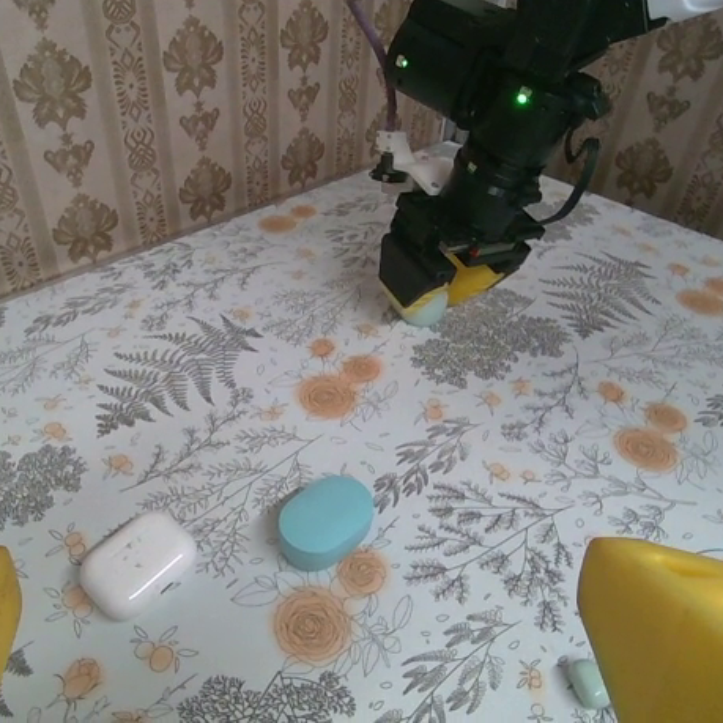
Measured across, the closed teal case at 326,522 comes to 61 mm.
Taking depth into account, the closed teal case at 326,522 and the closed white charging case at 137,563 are 104 mm apart.
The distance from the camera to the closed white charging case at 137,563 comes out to 324 mm.
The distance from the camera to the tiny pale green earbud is 290 mm.
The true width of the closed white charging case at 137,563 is 58 mm.
